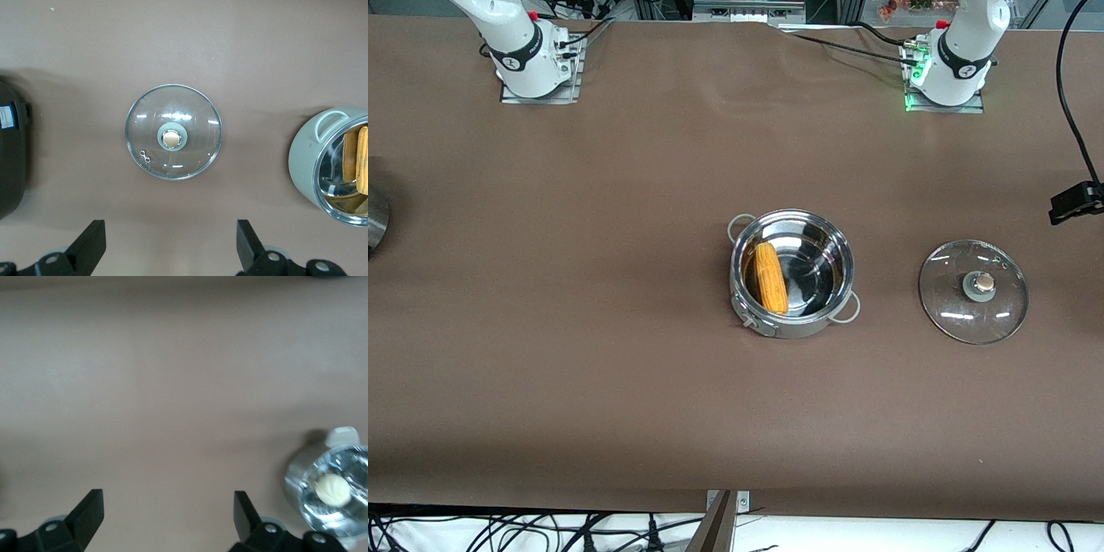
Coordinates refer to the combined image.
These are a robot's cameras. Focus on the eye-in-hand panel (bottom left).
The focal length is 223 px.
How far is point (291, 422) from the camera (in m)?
0.574
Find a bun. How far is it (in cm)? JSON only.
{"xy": [333, 489], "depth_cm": 55.5}
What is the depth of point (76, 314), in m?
0.524
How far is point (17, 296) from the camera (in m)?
0.516
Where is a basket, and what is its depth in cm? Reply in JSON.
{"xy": [293, 482], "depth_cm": 54.6}
